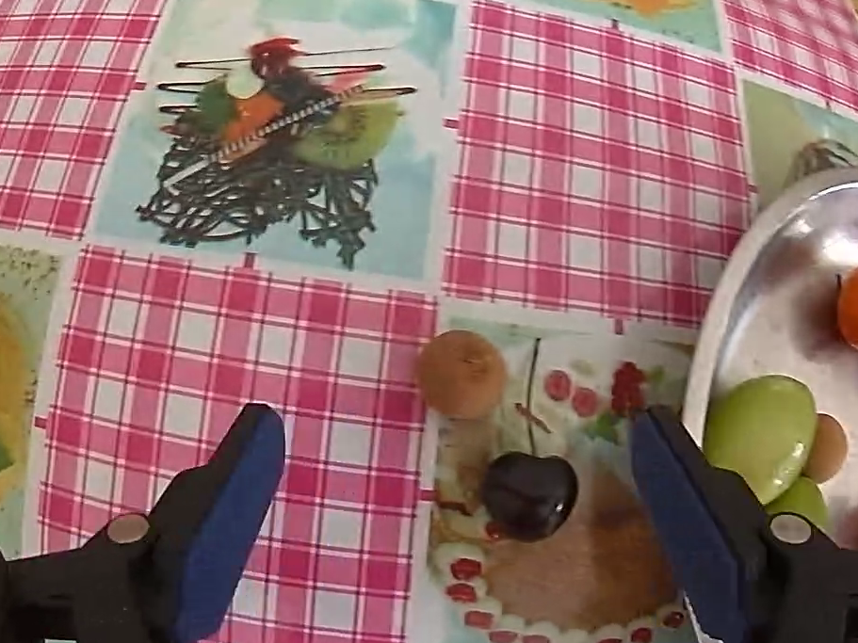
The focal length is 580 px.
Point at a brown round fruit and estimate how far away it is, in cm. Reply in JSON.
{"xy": [459, 370], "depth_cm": 15.7}
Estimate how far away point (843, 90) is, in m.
0.249
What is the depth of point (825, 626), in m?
0.049
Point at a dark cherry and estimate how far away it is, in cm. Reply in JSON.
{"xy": [527, 493], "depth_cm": 15.4}
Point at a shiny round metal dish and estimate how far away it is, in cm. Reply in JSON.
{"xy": [768, 319], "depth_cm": 20.2}
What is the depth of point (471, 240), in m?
0.192
